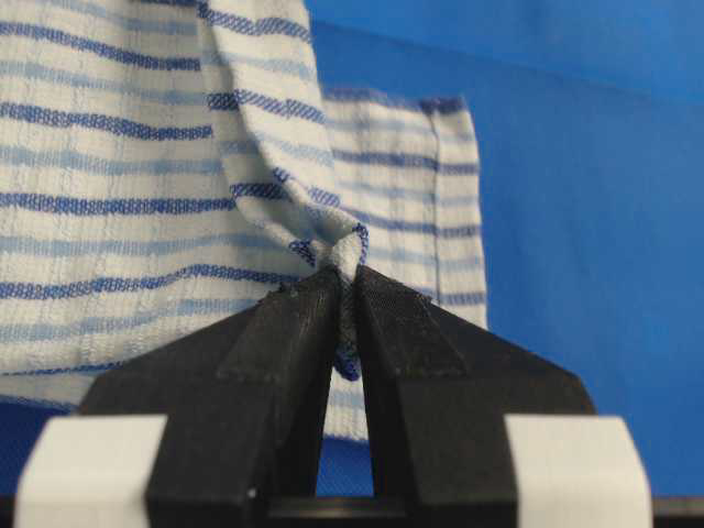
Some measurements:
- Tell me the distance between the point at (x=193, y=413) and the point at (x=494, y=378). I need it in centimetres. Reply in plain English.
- Approximately 3.6 centimetres.
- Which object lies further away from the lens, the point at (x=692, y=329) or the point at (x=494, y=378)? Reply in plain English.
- Probably the point at (x=692, y=329).
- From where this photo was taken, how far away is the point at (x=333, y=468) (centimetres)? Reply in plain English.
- I'd estimate 21.7 centimetres.
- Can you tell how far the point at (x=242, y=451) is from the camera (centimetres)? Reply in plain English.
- I'd say 7.0 centimetres.
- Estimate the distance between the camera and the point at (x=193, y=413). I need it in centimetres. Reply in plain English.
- Around 7.6 centimetres.
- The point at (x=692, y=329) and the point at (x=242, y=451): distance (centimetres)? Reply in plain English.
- About 25.5 centimetres apart.
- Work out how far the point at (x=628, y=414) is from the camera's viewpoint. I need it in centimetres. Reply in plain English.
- Depth: 25.4 centimetres.
